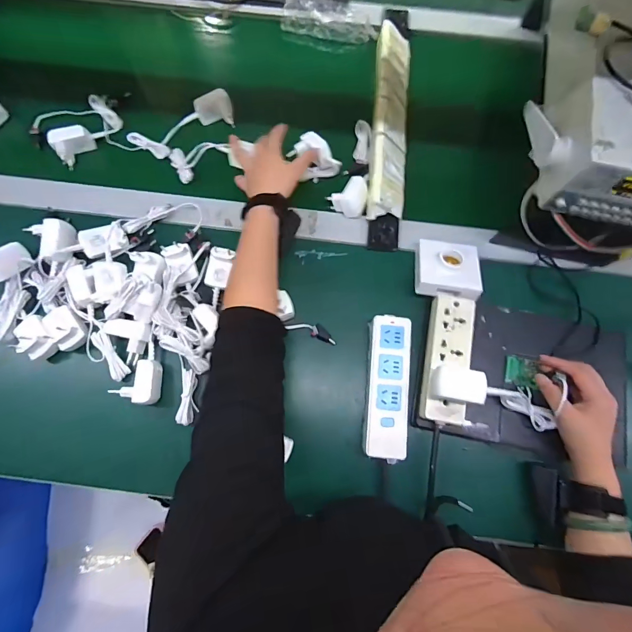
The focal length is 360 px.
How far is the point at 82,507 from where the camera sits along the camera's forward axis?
0.86 meters

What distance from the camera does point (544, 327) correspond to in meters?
0.53

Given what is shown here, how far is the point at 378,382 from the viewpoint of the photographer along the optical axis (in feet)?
1.62

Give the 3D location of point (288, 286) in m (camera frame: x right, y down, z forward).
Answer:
(-0.042, -0.046, 0.549)

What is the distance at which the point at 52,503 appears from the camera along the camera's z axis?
2.622ft

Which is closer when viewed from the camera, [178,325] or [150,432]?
[178,325]

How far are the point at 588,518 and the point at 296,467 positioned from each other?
353 mm

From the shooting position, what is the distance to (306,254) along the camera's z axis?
0.57 m

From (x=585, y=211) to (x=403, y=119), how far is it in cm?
32.6

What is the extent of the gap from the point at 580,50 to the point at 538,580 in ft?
2.28

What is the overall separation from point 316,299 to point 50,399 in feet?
1.48

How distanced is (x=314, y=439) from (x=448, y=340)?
0.747ft

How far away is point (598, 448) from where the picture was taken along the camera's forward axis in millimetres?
433

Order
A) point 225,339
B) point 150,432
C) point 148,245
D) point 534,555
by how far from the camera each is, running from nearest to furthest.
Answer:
point 225,339, point 534,555, point 148,245, point 150,432

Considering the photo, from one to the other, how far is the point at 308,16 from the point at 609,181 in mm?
592

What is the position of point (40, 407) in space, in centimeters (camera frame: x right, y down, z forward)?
(-43.0, 14.3, 56.2)

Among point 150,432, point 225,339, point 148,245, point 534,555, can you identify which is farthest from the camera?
point 150,432

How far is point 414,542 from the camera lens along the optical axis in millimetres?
440

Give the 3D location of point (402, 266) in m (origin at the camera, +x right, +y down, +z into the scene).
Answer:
(0.135, -0.077, 0.559)

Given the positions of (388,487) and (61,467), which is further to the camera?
(61,467)

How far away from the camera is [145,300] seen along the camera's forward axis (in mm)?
491

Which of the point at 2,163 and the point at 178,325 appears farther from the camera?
the point at 2,163

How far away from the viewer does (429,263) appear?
0.53 metres
